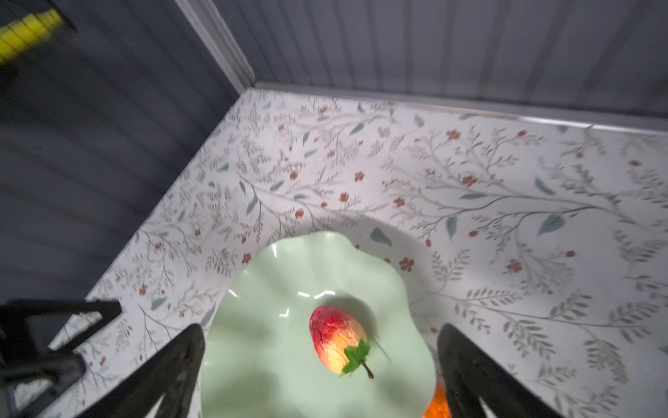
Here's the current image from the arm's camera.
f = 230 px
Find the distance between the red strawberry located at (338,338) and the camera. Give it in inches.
8.9 inches.
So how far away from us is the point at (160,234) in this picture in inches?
The depth is 18.0 inches.
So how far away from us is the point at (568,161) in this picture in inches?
I'd say 10.8 inches.
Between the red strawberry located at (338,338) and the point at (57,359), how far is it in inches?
Close to 7.7 inches.
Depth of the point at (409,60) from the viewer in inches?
Looks like 15.0 inches.
